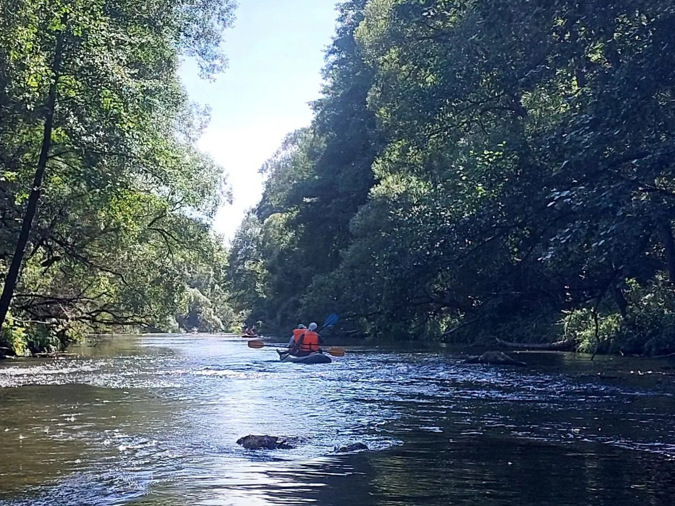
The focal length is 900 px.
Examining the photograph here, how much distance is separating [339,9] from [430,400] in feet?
168

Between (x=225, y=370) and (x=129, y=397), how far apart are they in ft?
22.8

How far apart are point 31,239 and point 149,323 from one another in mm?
5806

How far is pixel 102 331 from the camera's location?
118 feet

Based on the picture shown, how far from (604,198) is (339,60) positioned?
1801 inches

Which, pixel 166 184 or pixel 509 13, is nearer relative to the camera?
pixel 509 13

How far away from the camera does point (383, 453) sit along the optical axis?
866cm

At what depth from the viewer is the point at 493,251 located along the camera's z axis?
775 inches

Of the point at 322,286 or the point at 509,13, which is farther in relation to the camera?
the point at 322,286

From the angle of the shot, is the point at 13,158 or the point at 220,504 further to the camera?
the point at 13,158

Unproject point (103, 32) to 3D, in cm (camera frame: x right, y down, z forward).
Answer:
(-577, -544, 2187)

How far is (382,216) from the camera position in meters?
38.0

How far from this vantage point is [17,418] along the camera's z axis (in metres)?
10.8

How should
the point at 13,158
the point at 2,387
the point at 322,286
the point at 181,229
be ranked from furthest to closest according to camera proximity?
the point at 322,286, the point at 181,229, the point at 13,158, the point at 2,387

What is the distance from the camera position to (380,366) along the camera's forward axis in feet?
71.0

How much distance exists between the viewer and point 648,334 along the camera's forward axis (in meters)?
26.1

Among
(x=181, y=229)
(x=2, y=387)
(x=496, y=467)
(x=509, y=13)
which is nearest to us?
(x=496, y=467)

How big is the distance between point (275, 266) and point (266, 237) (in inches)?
211

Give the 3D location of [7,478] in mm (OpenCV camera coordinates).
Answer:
(-2640, 1808, 7075)

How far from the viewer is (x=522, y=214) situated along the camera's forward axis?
1870 centimetres

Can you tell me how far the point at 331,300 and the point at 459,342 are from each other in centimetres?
948

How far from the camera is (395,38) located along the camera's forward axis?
34147mm

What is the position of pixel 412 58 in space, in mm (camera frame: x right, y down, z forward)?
(2336, -6086, 28393)
